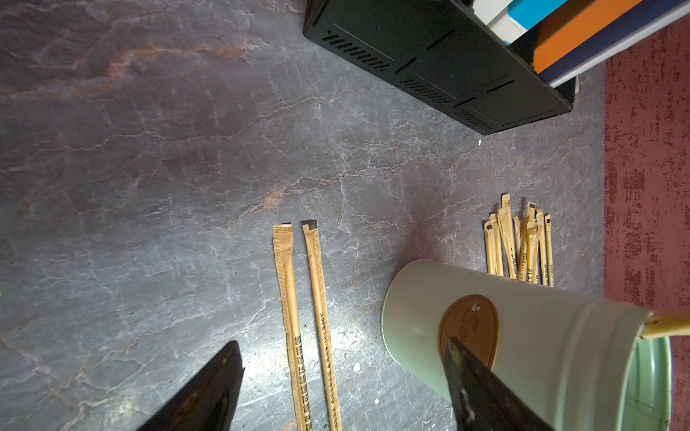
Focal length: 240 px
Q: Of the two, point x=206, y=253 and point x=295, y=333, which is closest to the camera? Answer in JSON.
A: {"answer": "point x=206, y=253"}
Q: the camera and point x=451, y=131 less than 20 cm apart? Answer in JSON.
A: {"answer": false}
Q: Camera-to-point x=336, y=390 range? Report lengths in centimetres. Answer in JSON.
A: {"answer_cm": 21.1}
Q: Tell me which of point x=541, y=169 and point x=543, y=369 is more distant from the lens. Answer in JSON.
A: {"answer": "point x=541, y=169"}
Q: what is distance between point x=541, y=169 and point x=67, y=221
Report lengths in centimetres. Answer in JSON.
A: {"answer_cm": 54.5}
